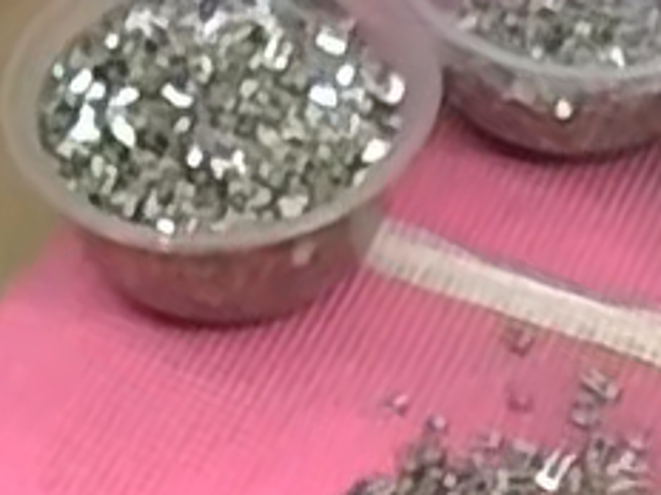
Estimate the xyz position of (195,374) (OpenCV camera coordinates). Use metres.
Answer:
(-0.037, 0.035, 0.475)

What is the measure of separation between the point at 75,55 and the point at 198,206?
0.065 meters

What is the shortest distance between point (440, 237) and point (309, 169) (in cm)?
6.4

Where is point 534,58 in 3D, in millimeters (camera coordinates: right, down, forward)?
(58, -54, 500)

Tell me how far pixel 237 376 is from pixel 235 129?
0.225 feet

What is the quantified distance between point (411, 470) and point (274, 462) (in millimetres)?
36

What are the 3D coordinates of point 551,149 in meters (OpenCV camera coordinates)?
(0.065, -0.029, 0.508)

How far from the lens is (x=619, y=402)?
0.464 meters

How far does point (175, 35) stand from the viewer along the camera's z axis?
482 mm

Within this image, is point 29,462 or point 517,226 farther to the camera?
point 517,226

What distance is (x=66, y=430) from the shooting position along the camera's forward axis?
46.3cm

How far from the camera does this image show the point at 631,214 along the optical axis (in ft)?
1.668

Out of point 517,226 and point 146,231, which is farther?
point 517,226

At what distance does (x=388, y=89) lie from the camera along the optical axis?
47.7 centimetres

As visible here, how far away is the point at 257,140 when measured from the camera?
1.508 feet

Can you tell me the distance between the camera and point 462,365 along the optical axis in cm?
47.5

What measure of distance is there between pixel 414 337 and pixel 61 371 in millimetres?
99

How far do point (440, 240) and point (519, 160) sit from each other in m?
0.039

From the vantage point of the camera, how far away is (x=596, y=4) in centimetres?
56.4

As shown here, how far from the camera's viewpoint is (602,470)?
0.447m
